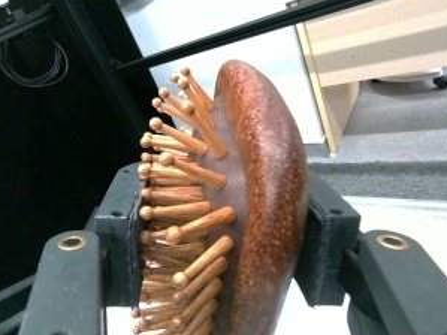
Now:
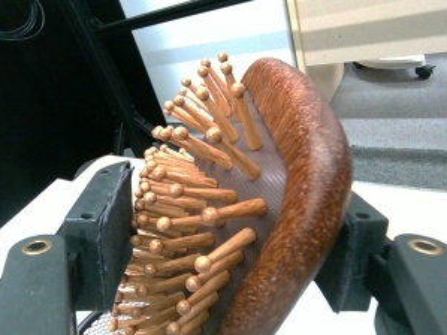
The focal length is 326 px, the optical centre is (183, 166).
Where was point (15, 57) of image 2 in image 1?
[43, 101]
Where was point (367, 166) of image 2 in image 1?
[393, 182]
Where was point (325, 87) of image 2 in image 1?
[341, 104]
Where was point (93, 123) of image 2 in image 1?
[117, 156]
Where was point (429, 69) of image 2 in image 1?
out of view
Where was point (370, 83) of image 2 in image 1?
[387, 96]
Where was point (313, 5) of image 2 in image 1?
[323, 30]
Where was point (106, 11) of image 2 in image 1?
[125, 52]
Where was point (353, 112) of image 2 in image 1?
[373, 127]
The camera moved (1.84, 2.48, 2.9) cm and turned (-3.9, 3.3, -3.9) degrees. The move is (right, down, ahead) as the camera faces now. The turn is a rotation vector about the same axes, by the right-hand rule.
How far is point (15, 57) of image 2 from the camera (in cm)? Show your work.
In image 1: (43, 101)
Lens distortion: small
Without the rotation = (43, 101) rotated by (3.9, -3.3, 3.9) degrees = (23, 65)
Parallax in x = 23 - 15 = 8 px, too small to triangulate
Depth by eye ≈ 125.4 cm
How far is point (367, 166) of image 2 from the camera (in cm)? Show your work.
In image 1: (393, 182)
Lens distortion: small
Without the rotation = (393, 182) rotated by (3.9, -3.3, 3.9) degrees = (366, 173)
Parallax in y = 173 - 166 = 7 px, too small to triangulate
Depth by eye ≈ 118.9 cm
